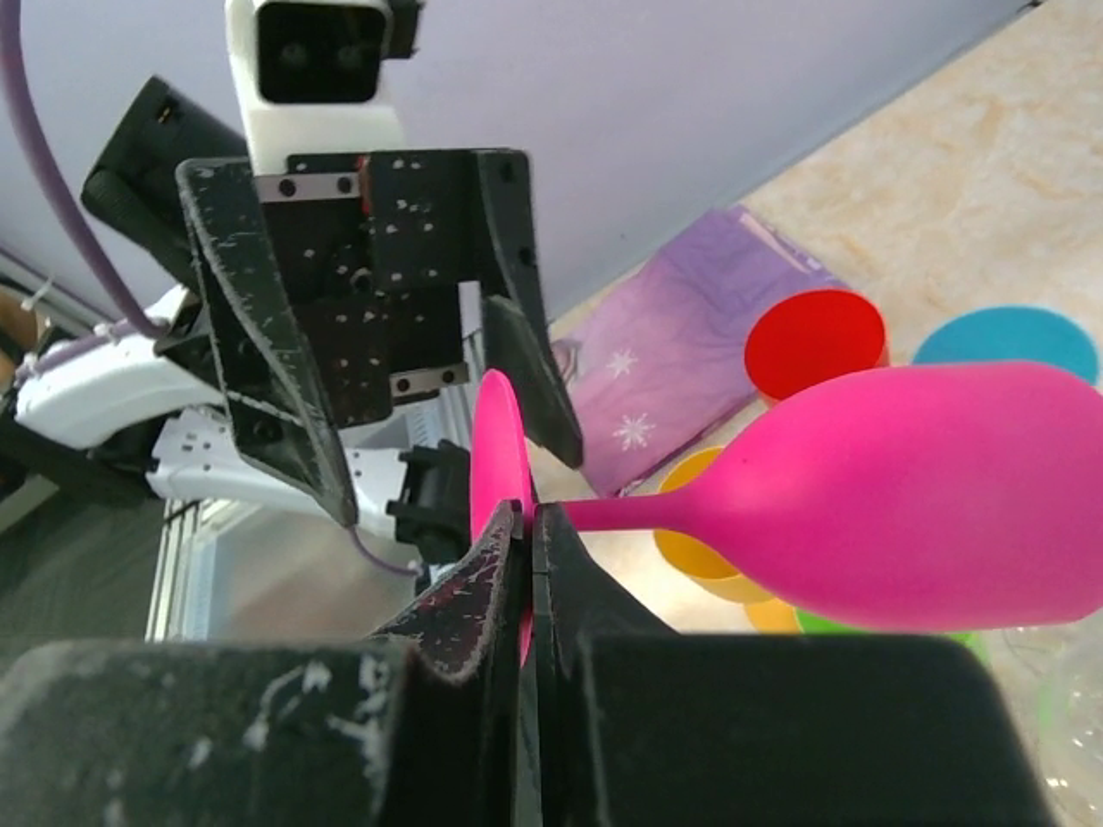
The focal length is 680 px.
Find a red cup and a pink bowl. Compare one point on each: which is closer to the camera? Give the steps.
Red cup: pixel (812, 343), depth ≈ 44.5 cm
Pink bowl: pixel (931, 493), depth ≈ 16.3 cm
Compare the depths: 16.3 < 44.5
Closer to the camera: pink bowl
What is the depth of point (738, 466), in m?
0.181
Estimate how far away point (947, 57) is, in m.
0.713
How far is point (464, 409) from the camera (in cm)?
79.3
